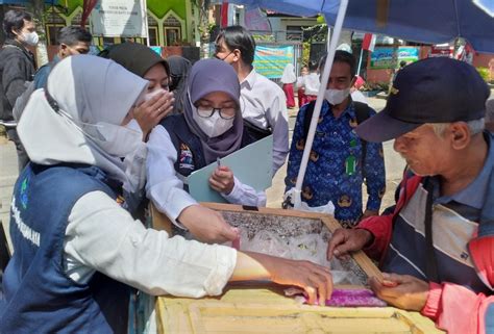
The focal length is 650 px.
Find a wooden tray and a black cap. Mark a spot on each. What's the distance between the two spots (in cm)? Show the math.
Wooden tray: at (281, 226), depth ≈ 164.1 cm
Black cap: at (428, 98), depth ≈ 129.6 cm
Offset in the image plane ≈ 39.6 cm
Depth offset = 164.1 − 129.6 = 34.5 cm
Total distance = √(offset in the image plane² + depth offset²) = √(39.6² + 34.5²) = 52.5 cm
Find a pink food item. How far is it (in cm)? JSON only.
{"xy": [344, 298], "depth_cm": 130.6}
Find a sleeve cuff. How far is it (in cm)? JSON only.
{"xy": [221, 271], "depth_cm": 128.0}
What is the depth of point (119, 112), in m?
1.445
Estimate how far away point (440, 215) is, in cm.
135.6
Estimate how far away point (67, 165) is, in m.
1.337
